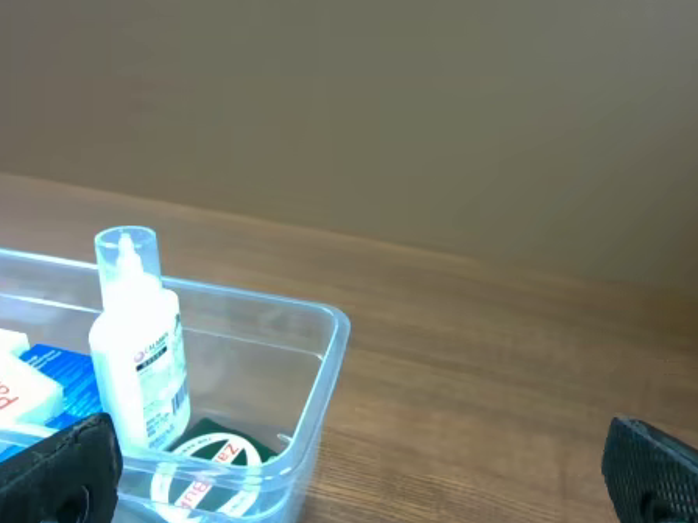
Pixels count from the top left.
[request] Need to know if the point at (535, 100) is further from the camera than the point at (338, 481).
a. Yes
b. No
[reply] a. Yes
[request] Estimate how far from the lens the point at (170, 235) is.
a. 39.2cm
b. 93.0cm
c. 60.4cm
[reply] c. 60.4cm
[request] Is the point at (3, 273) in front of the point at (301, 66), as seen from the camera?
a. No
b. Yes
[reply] b. Yes
